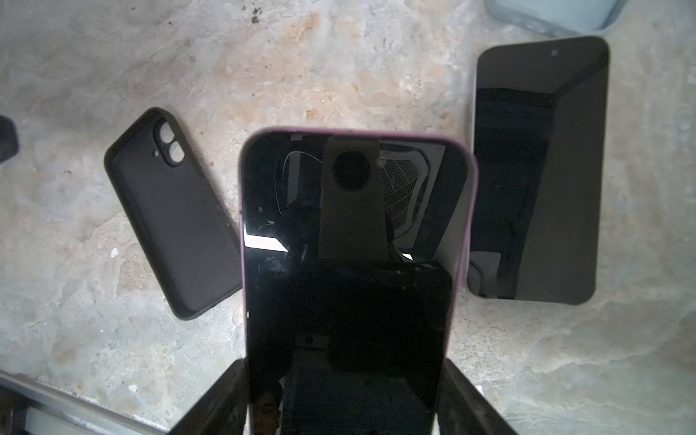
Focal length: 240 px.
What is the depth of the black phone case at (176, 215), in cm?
18.9
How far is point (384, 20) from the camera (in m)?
0.170
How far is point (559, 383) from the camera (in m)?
0.153
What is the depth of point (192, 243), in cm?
19.7
